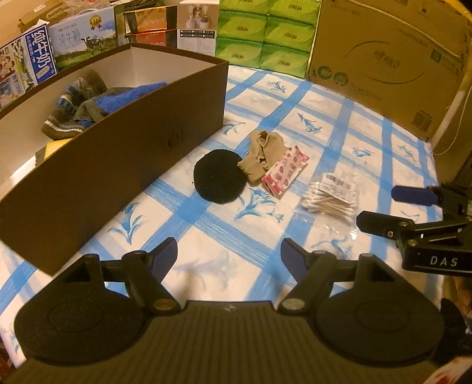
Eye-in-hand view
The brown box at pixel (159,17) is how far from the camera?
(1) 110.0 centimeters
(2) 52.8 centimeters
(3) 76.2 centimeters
2
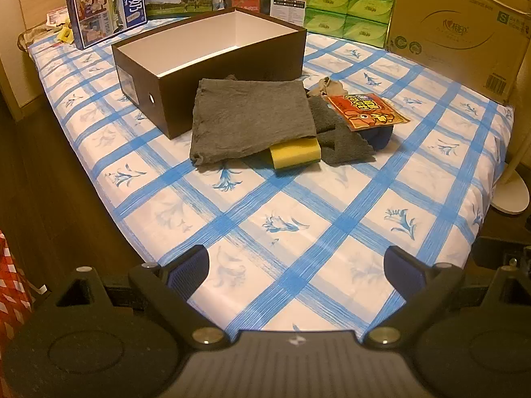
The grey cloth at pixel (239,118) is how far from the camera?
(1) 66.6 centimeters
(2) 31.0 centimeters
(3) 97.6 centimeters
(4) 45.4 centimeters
4
